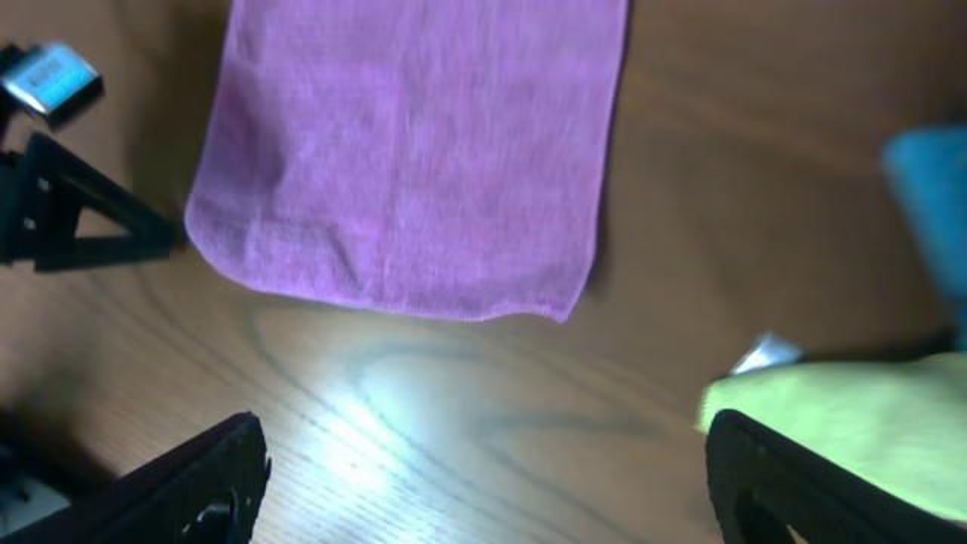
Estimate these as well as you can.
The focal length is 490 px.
Query: What's the horizontal offset of the light green cloth at <874, 414> from the tool tip in this view in inches? Just the number. Positive means right.
Result: 8
Query: What distance along the pointing axis separates the jaws from the purple cloth at <398, 191> in inches? Just the number.
Result: 10
Query: How far forward along the tool axis does the light green cloth at <874, 414> sit relative to the gripper's fingertips in inches? Just the number.
Result: 5
